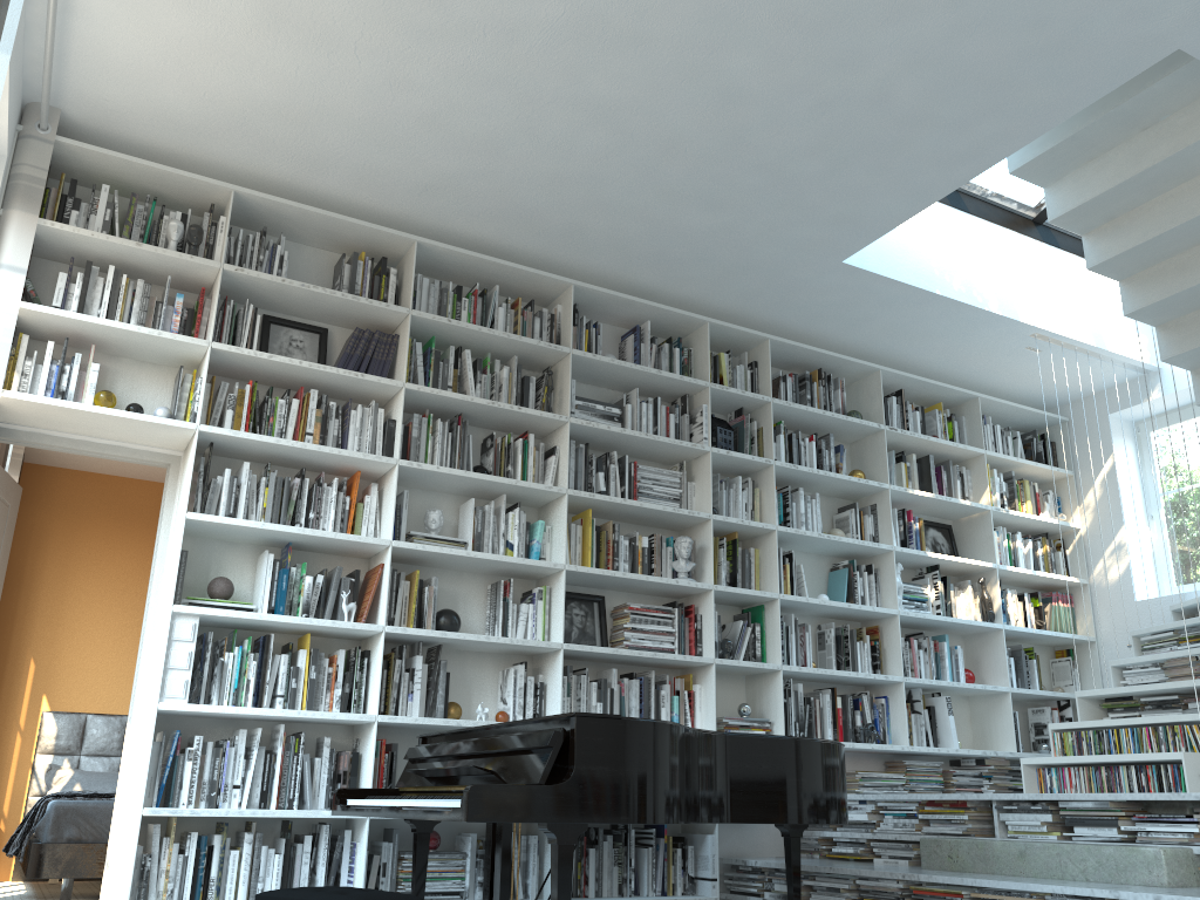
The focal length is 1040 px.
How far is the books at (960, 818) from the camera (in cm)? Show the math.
Endpoints: (919, 818), (992, 819)
Physical size ≈ 32.5 cm
Size in the image = sqrt((992 - 919)^2 + (819 - 818)^2) = 73 px
Depth = focal length * physical size / size in the image = 1040 * 32.5 / 73 = 463.0 cm
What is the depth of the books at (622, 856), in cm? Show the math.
Endpoints: (623, 825), (621, 897)
Physical size ≈ 33.3 cm
Size in the image = sqrt((623 - 621)^2 + (897 - 825)^2) = 72 px
Depth = focal length * physical size / size in the image = 1040 * 33.3 / 72 = 481.0 cm
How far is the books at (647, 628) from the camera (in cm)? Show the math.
Endpoints: (610, 630), (674, 627)
Physical size ≈ 31.9 cm
Size in the image = sqrt((674 - 610)^2 + (630 - 627)^2) = 64 px
Depth = focal length * physical size / size in the image = 1040 * 31.9 / 64 = 518.4 cm
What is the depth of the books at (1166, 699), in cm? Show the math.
Endpoints: (1140, 698), (1199, 699)
Physical size ≈ 29.8 cm
Size in the image = sqrt((1199 - 1140)^2 + (699 - 698)^2) = 59 px
Depth = focal length * physical size / size in the image = 1040 * 29.8 / 59 = 525.3 cm
